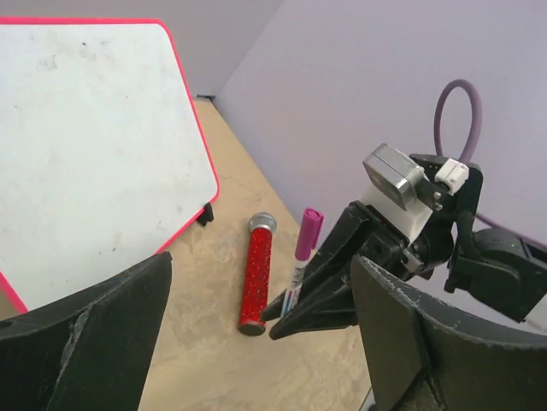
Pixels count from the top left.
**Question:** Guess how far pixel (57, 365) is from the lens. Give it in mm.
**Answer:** 72 millimetres

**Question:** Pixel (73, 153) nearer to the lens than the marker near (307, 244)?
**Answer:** Nope

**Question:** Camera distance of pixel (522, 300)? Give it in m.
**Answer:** 0.290 metres

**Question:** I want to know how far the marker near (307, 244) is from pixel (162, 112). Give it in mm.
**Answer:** 337 millimetres

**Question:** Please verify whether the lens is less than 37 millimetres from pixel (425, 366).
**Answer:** Nope

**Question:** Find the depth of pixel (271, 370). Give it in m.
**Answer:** 0.471 metres

